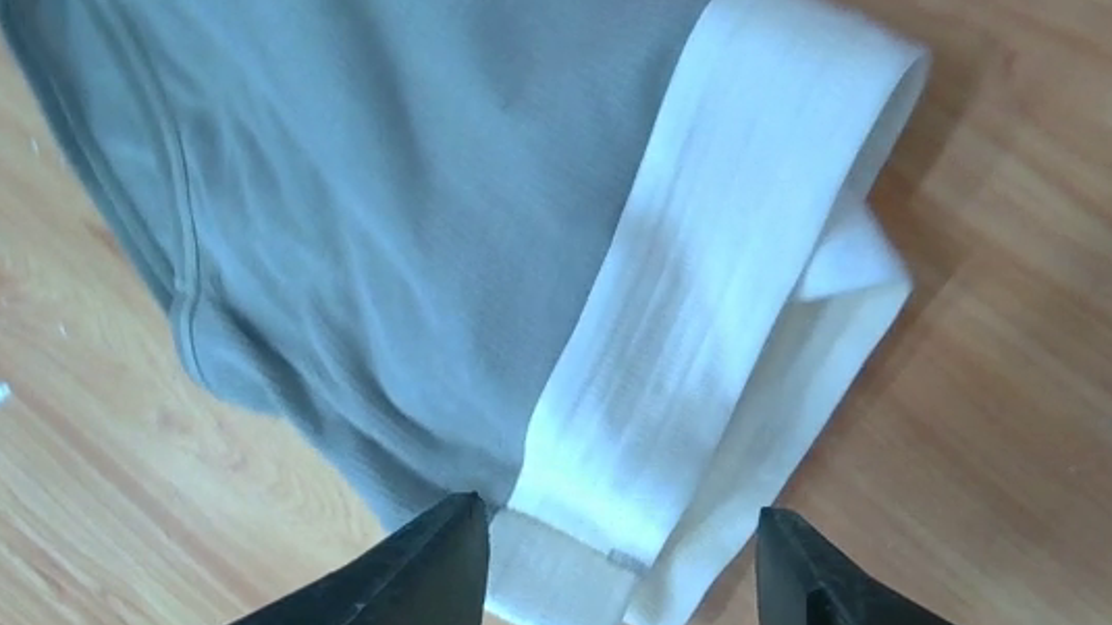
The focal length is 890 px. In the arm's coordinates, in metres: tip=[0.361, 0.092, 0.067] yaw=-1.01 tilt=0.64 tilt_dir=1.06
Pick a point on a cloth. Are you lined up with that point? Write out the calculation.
Cloth: pixel (477, 150)
Spot straight below the gripper: (677, 455)
Gap right in the picture ≈ -0.039 m
Gap up in the picture ≈ 0.059 m
Picture right, in the arm's axes = (cos(yaw), sin(yaw)) = (cos(-1.01), sin(-1.01)) = (0.532, -0.847)
Picture up, in the arm's axes = (-sin(yaw), cos(yaw)) = (0.847, 0.532)
Move = gap right × picture right + gap up × picture up = -0.039 × (0.532, -0.847) + 0.059 × (0.847, 0.532) = (0.029, 0.064) m
New position = tip + move = (0.361, 0.092) + (0.029, 0.064) = (0.390, 0.156) m
Distance to move = √(0.029² + 0.064²) = 0.070 m
Lined up (within 0.02 m)? 0.070 ≥ 0.02, so no
